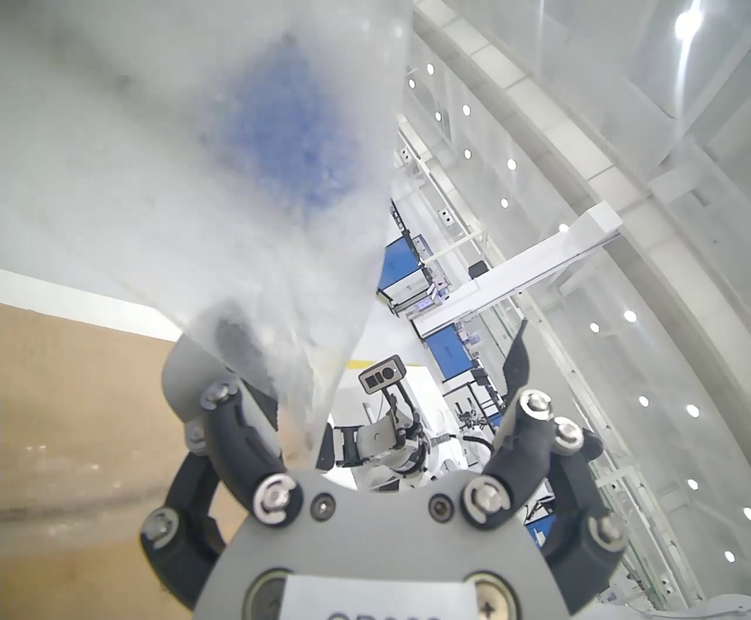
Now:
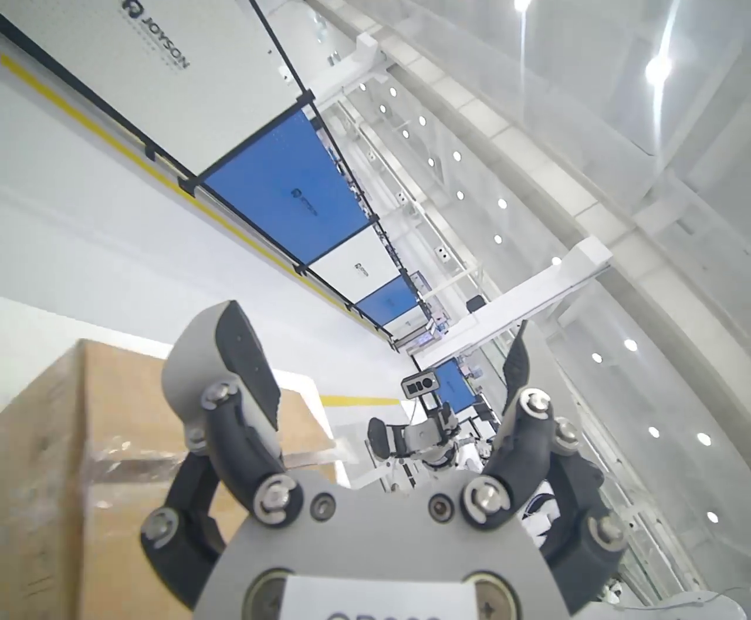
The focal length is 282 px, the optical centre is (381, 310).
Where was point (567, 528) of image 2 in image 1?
on the gripper
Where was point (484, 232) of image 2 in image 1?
[491, 195]
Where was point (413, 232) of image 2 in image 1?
[416, 193]
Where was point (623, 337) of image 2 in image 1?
[624, 308]
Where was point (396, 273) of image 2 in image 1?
[399, 235]
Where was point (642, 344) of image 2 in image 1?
[643, 316]
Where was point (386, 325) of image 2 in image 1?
[386, 289]
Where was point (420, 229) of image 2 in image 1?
[424, 190]
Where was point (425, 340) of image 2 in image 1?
[425, 305]
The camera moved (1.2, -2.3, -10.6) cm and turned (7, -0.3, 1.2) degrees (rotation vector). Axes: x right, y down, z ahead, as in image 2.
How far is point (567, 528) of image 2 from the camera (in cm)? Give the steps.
Match in image 1: it moves with the camera, so can't triangulate
Estimated depth ~ 6.6 cm
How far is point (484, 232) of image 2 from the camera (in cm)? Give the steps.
Match in image 1: (491, 195)
Lens distortion: small
Corrected for the turn = (491, 195) rotated by (-7, 0.3, -1.2) degrees = (486, 231)
Shift in x = 486 - 484 = 2 px, too small to triangulate
Estimated depth ~ 696.3 cm
